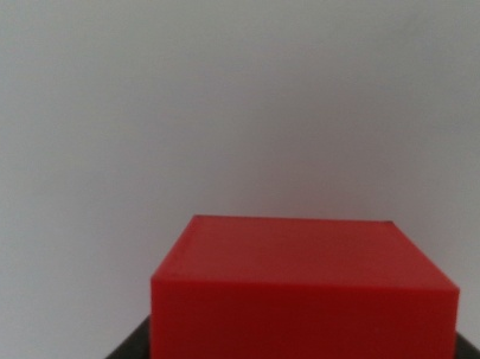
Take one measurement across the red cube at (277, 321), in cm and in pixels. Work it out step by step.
Real span ≈ 5.2 cm
Edge pixels: (151, 321), (454, 321)
Span in pixels = 454 − 151 = 303 px
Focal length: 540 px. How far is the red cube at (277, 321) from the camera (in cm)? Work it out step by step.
Distance = focal length × real span / span in pixels = 540 × 5.2 / 303 = 9.3 cm
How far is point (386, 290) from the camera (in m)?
0.092
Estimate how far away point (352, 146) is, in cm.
16.8
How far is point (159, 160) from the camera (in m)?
0.171
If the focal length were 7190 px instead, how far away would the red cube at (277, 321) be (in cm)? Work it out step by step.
Distance = focal length × real span / span in pixels = 7190 × 5.2 / 303 = 123.4 cm
